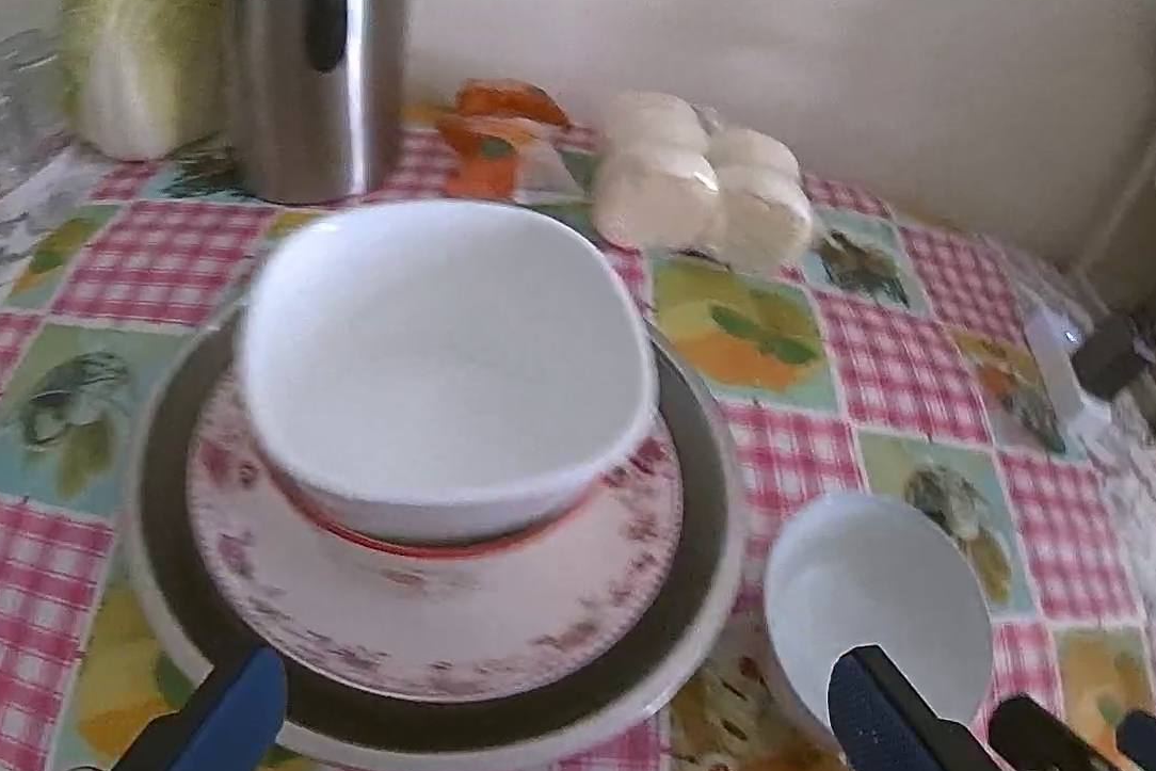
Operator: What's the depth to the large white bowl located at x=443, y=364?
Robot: 23.5 cm
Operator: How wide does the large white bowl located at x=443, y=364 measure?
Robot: 10.9 cm
